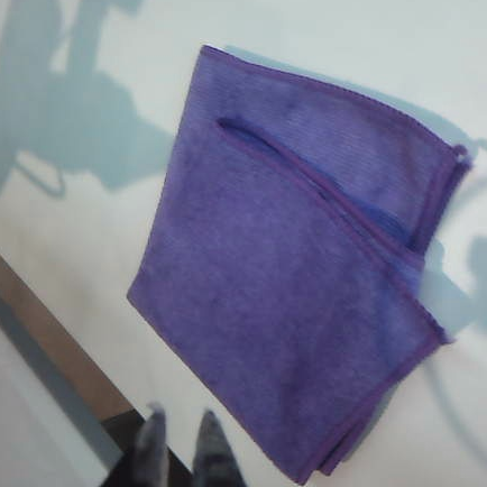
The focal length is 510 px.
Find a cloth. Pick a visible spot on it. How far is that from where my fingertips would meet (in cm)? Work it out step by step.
Where the fingertips would meet: at (185, 414), depth ≈ 9.6 cm
Cloth: at (300, 286), depth ≈ 23.8 cm
Forward = object depth − fingertip depth = 23.8 − 9.6 = 14.2 cm
Right of the fingertips ≈ 4.0 cm
Down from the fingertips ≈ -0.4 cm
Total distance = √(forward² + right² + down²) = √(14.2² + 4.0² + (-0.4)²) = 14.8 cm
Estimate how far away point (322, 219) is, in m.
0.23
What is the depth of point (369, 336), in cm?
20.8
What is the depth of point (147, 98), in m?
0.32
